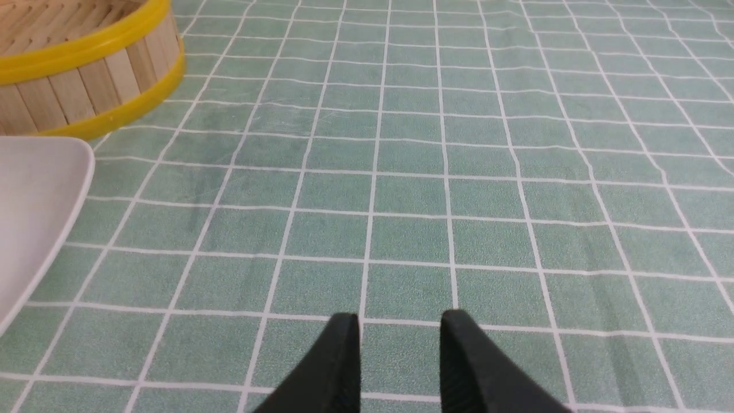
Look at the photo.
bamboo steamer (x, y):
(86, 75)
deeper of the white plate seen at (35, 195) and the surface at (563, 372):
The white plate seen at (35, 195).
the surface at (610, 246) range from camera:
307 millimeters.
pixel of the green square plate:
Not in view.
